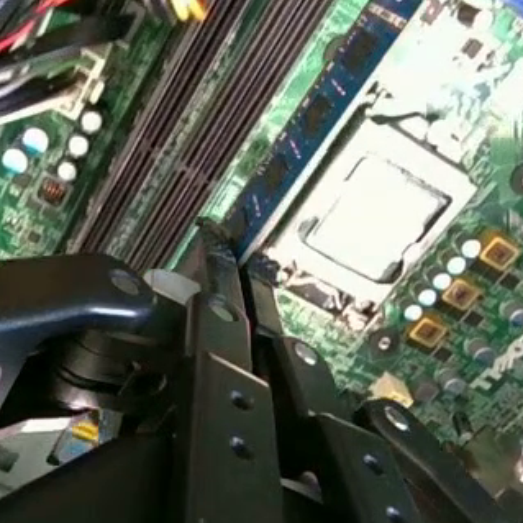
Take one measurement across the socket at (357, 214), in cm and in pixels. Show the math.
True size ~ 5.7 cm
Edges: (312, 285), (407, 136)
Size in pixels = sqrt((407 - 312)**2 + (285 - 136)**2) = 177 px
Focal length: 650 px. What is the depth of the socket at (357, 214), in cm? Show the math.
Depth = focal length * true size / size in pixels = 650 * 5.7 / 177 = 20.9 cm
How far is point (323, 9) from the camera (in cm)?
17.9
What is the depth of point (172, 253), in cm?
22.3
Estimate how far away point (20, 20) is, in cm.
13.5
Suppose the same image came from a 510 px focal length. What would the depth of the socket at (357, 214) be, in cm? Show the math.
Depth = focal length * true size / size in pixels = 510 * 5.7 / 177 = 16.4 cm
